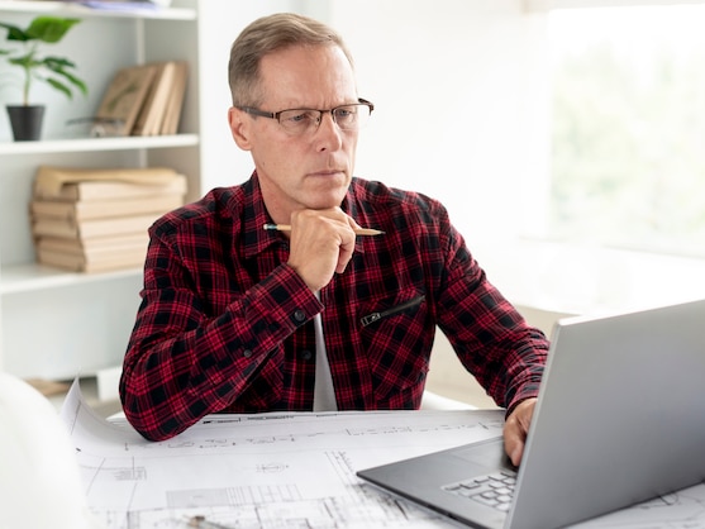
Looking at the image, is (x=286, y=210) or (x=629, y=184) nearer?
(x=286, y=210)

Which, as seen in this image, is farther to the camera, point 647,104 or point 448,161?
point 647,104

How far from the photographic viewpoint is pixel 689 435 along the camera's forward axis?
119cm

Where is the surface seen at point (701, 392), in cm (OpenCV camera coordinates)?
(38, 14, 116)

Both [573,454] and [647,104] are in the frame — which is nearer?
[573,454]

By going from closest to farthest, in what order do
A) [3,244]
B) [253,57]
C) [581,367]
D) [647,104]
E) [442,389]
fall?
1. [581,367]
2. [253,57]
3. [442,389]
4. [3,244]
5. [647,104]

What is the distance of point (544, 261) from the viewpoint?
9.97 ft

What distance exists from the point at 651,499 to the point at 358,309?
719mm

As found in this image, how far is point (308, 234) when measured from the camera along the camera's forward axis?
1.53 m

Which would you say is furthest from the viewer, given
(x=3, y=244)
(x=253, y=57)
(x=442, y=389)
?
(x=3, y=244)

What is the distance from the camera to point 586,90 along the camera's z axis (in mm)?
4031

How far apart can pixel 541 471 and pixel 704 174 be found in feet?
10.9

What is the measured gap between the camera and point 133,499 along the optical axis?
119cm

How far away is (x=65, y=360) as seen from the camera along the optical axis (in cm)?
311

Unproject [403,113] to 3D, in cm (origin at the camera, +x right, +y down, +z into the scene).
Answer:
(15, -44, 304)

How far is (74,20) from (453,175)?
3.88 ft

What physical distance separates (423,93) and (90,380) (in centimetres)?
129

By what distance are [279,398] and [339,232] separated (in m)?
0.34

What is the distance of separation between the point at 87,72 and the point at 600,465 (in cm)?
231

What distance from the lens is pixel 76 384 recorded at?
145 centimetres

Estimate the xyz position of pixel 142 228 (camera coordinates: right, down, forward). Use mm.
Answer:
(-586, -101, 2937)

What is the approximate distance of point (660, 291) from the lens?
2.65m

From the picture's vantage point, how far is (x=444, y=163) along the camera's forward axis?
3.15 m
